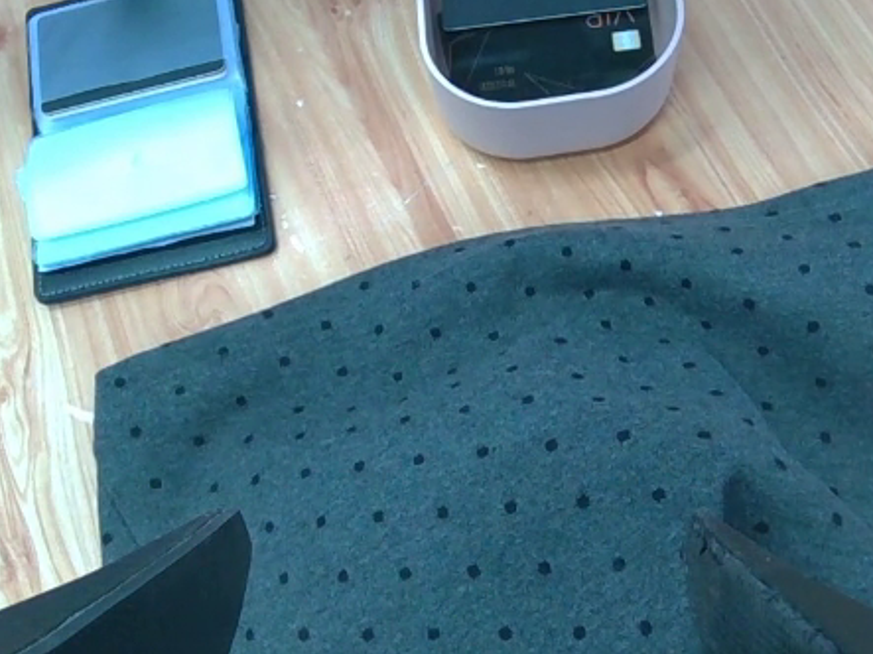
Input: Along the approach direction, how far must the gripper still advance to reach the black credit card at (562, 56), in centimeters? Round it.
Output: ~26 centimetres
Input: how far forward must the claw go to be level with the card holder at (237, 243)
[centimeters] Round it.
Output: ~20 centimetres
Input: Is the gripper lined up with the black credit card at (562, 56) to within 4.4 centimetres? Answer yes or no.
Output: No
